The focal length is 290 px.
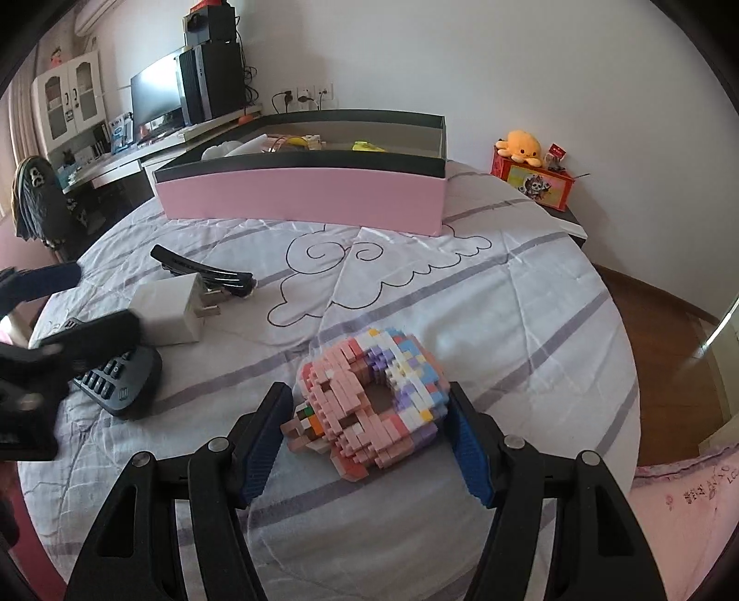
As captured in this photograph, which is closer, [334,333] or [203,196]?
[334,333]

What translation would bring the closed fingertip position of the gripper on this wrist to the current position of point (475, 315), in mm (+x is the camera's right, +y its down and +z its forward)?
(59, -37, 16)

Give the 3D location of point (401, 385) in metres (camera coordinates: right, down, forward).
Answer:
(0.013, 0.024, 0.098)

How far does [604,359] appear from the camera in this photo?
0.392 feet

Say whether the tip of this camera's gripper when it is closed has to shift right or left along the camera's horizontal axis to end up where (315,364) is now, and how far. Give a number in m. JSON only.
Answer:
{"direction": "left", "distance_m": 0.019}

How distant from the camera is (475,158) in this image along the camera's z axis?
107.0cm

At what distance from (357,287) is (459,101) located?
1.219 metres

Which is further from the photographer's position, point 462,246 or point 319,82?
point 319,82

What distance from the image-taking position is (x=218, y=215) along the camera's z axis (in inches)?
9.05

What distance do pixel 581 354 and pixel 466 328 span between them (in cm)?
7.2

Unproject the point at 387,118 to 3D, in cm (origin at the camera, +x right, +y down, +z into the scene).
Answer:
(3.2, -27.5, 32.6)

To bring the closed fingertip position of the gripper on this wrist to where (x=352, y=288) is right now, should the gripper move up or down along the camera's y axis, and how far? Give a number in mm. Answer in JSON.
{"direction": "up", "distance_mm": 53}

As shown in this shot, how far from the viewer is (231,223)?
0.222 m

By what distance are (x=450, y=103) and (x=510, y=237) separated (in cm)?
112.7

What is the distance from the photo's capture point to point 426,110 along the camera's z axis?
0.962 metres

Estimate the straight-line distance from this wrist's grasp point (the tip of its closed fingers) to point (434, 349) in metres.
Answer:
0.039

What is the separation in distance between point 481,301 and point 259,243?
0.517ft

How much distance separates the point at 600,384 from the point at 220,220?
1.023 feet

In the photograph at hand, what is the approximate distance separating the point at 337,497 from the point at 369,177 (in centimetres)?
18.3

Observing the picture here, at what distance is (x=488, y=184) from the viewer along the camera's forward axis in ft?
0.878

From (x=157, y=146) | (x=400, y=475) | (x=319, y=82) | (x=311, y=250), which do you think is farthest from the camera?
(x=319, y=82)

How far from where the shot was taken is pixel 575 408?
0.104m

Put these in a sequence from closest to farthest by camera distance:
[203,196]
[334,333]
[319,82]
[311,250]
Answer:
[334,333] < [311,250] < [203,196] < [319,82]

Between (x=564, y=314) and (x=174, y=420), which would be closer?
(x=174, y=420)

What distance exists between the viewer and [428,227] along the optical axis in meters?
0.194

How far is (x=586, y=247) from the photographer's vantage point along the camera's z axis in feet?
3.904

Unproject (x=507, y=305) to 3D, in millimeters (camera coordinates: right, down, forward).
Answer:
(82, -6, 149)
